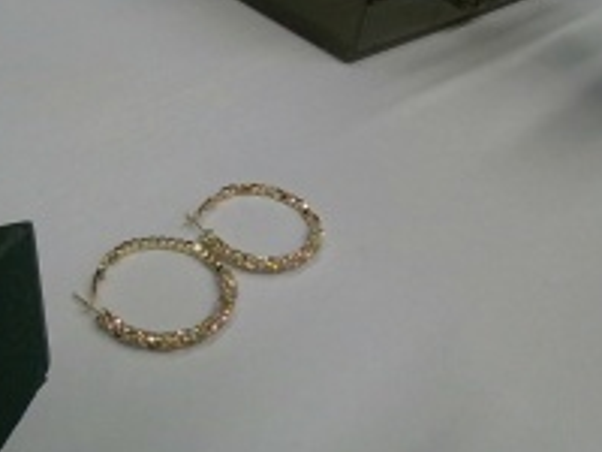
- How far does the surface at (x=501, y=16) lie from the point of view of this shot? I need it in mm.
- About 427 mm from the camera.
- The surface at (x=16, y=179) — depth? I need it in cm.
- The depth is 22.3 cm.
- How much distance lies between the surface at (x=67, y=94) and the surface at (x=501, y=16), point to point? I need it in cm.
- approx 29.2 cm
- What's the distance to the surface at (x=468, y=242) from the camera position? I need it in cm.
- That's 24.8 cm.
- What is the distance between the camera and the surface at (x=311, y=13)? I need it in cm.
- It's 33.3 cm away.
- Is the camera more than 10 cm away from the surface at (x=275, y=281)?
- yes
